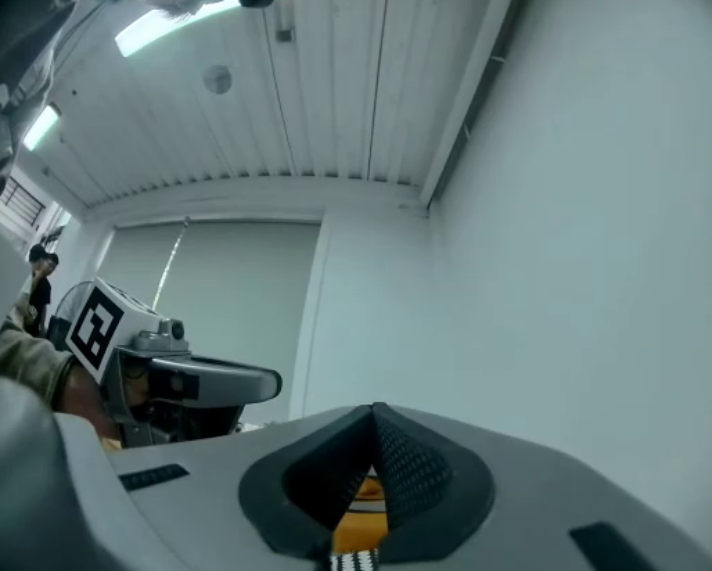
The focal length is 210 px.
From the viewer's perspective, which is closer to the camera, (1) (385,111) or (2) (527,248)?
(2) (527,248)

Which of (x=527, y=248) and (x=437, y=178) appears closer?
(x=527, y=248)

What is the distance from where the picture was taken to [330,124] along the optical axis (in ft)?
4.81

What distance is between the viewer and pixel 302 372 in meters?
1.38

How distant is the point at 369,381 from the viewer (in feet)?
4.42

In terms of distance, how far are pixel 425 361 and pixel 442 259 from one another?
2.660 ft

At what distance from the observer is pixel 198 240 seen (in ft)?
6.62

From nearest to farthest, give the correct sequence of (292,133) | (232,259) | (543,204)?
(543,204) → (292,133) → (232,259)

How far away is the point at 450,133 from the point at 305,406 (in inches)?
84.54

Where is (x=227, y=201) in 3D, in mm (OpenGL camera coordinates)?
(-1322, 873, -1946)

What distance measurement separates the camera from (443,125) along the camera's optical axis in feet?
4.16

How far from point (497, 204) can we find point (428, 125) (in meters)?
0.94

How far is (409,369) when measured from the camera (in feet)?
4.51

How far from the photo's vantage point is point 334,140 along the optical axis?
5.279 feet

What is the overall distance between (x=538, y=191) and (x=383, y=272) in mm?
1189

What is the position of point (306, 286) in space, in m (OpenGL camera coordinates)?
(-0.428, -0.004, -1.811)

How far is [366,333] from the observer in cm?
148.3

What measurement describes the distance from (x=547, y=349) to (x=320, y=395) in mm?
1312

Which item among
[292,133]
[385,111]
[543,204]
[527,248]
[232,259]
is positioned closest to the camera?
[543,204]

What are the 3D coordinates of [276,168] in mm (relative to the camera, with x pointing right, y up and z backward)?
(-793, 1159, -1900)

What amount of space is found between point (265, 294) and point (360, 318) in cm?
88.7

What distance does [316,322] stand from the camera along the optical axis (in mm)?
1517
